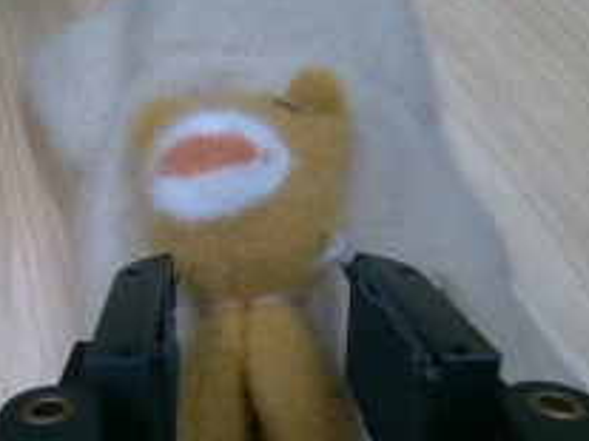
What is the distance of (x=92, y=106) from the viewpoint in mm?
155

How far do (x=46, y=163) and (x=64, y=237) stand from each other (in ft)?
0.081

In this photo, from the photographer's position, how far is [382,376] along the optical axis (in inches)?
3.22

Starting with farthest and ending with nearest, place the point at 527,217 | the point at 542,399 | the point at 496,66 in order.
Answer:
1. the point at 496,66
2. the point at 527,217
3. the point at 542,399

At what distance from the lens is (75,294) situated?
15.1 cm

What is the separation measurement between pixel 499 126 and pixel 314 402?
0.378 ft

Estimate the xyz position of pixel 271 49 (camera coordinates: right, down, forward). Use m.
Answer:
(-0.006, -0.039, 0.145)

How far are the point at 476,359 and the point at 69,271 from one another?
115mm

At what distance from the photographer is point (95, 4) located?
7.69 inches

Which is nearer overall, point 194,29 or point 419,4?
point 194,29

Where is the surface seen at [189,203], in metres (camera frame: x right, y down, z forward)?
(-0.017, -0.003, 0.100)

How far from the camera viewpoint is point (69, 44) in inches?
6.53

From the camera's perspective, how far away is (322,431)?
0.296 ft

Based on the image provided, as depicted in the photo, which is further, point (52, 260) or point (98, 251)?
point (52, 260)

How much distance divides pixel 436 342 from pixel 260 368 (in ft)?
0.100

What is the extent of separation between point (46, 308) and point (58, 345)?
0.035ft

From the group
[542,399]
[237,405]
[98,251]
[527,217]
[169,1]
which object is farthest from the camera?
[527,217]

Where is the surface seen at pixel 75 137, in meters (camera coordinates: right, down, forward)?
(-0.056, -0.021, 0.152)

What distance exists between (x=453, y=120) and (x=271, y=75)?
0.211 feet

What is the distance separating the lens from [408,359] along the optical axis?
74 millimetres

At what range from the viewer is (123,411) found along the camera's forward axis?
6.6 centimetres

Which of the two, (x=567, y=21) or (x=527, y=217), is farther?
(x=567, y=21)

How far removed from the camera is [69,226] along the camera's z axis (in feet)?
0.525
